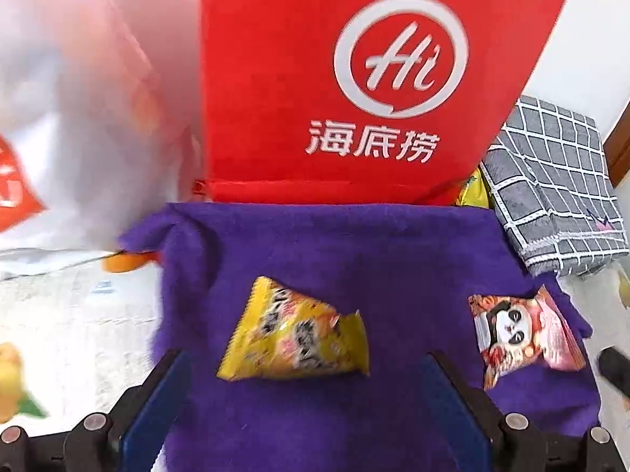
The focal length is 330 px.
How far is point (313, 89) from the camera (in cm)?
16.9
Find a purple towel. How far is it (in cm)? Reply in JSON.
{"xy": [262, 457], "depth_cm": 16.8}
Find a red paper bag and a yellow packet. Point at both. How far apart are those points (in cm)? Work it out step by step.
Red paper bag: pixel (374, 32), depth: about 14.0 cm
Yellow packet: pixel (288, 334), depth: about 17.6 cm
Offset in the image plane: about 16.8 cm
Depth offset = 17.6 - 14.0 = 3.6 cm
Total distance = sqrt(offset in the image plane^2 + depth offset^2) = sqrt(16.8^2 + 3.6^2) = 17.2 cm
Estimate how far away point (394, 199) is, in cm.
26.3
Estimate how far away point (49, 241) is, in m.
0.173
